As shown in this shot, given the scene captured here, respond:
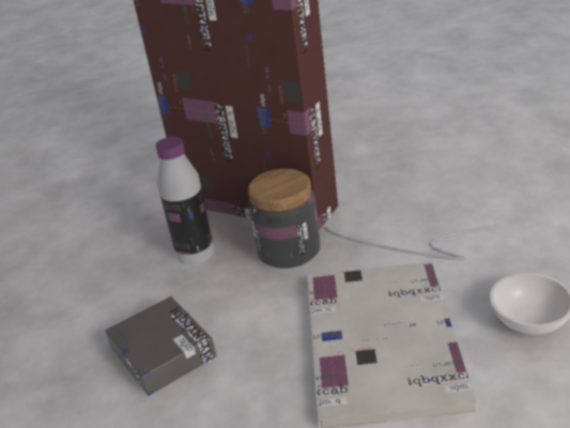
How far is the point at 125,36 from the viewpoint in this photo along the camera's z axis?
1610mm

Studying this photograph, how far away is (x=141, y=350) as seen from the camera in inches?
27.84

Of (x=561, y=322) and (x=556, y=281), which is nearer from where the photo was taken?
(x=561, y=322)

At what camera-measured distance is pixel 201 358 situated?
713 millimetres

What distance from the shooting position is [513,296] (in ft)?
2.39

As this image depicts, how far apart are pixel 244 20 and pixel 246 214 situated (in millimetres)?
264

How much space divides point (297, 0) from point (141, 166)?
1.452 ft

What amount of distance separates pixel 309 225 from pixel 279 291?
0.268 feet

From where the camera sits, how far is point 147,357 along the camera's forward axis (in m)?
0.70

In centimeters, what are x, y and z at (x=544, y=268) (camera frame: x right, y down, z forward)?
(28.7, 6.0, 77.3)

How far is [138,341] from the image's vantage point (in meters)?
0.72

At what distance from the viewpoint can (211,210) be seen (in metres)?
0.95

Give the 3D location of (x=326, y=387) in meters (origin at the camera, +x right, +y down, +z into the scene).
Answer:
(0.038, 0.160, 0.654)

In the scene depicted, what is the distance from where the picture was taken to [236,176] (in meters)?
0.90

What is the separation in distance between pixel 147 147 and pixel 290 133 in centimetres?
39.0
